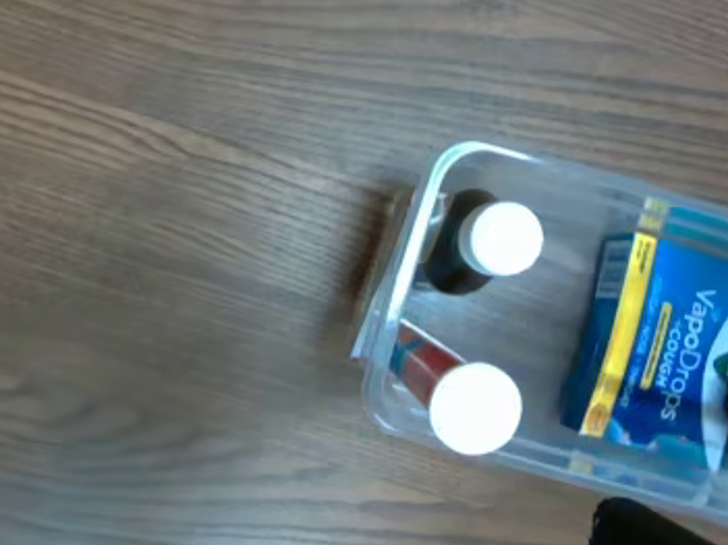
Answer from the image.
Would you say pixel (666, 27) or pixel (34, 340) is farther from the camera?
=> pixel (666, 27)
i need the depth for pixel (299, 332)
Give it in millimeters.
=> 383
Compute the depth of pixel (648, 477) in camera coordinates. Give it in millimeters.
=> 353
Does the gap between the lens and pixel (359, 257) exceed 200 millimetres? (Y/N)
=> Y
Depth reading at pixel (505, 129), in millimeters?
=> 402
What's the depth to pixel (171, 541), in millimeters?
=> 374
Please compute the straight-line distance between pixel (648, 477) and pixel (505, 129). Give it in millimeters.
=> 199
